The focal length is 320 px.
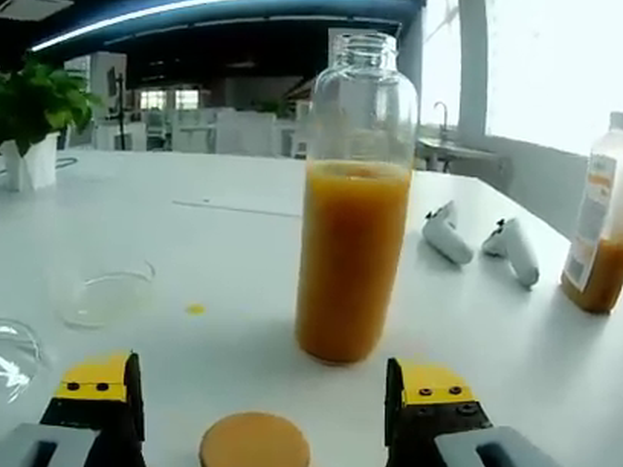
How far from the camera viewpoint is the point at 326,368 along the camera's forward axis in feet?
0.68

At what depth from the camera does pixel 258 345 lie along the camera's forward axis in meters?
0.23

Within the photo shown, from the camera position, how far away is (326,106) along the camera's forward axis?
167mm

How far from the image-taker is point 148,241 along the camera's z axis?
375 millimetres

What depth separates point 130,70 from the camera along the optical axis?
4.43m

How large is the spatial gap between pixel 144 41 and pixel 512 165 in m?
5.63

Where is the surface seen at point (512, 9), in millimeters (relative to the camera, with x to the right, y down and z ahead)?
(1188, -1188, 1219)

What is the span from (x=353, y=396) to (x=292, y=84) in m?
5.26

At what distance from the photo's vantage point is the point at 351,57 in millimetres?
159

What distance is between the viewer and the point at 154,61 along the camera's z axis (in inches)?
174.88

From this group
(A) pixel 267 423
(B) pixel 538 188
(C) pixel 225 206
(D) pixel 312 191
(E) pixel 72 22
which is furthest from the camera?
(E) pixel 72 22

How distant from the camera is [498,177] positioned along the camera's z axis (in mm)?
1603

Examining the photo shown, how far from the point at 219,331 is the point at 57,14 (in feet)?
17.16

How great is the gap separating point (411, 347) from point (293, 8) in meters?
5.06

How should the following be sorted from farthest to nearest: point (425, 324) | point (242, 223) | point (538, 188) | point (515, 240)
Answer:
point (538, 188) → point (242, 223) → point (515, 240) → point (425, 324)

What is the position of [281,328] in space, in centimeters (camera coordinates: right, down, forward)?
(-2.2, 7.6, 24.7)

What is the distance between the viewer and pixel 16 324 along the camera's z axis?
0.577 feet

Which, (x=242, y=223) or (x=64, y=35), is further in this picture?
(x=64, y=35)

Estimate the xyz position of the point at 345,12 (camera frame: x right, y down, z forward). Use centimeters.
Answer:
(63.0, -333.2, 408.9)

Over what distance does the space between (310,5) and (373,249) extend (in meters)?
4.95

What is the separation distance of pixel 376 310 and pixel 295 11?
5173 millimetres

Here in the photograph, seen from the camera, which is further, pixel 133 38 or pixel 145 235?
pixel 133 38

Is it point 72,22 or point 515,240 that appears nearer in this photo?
point 515,240
